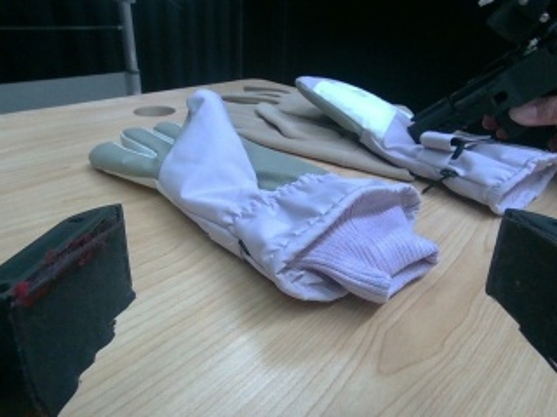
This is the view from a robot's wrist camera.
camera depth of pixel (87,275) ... 7.4 centimetres
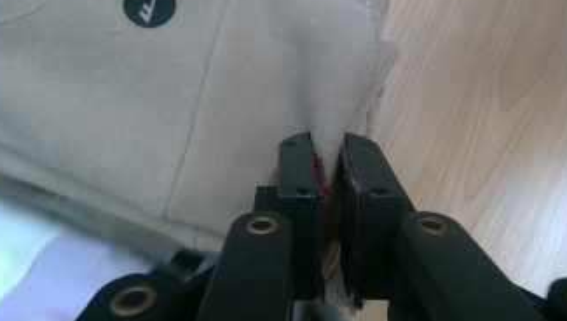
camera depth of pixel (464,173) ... 20.8 centimetres
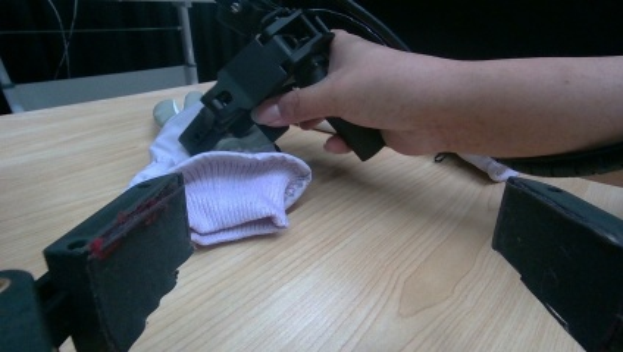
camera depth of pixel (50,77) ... 131.4 centimetres
